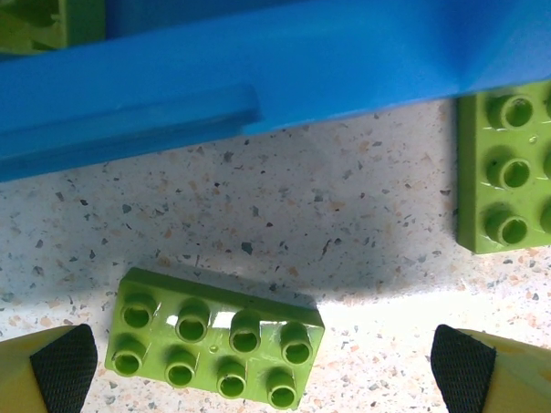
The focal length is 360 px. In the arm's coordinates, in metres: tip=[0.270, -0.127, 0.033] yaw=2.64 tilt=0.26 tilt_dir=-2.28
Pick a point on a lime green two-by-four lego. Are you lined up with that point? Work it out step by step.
Lime green two-by-four lego: pixel (213, 339)
Going straight down, the gripper lands at: (261, 316)
Offset right in the picture: about -0.015 m
Offset up in the picture: about -0.008 m
Picture right, in the arm's axes = (cos(yaw), sin(yaw)) = (cos(2.64), sin(2.64)) = (-0.877, 0.481)
Picture up, in the arm's axes = (-sin(yaw), cos(yaw)) = (-0.481, -0.877)
Move = offset right * picture right + offset up * picture up = -0.015 * (-0.877, 0.481) + (-0.008) * (-0.481, -0.877) = (0.017, 0.000) m
Goal = tip + move = (0.270, -0.127) + (0.017, 0.000) = (0.287, -0.127) m
Length of the move = sqrt(0.017^2 + 0.000^2) = 0.017 m
Lined up (within 0.02 m)? 0.017 < 0.02, so yes
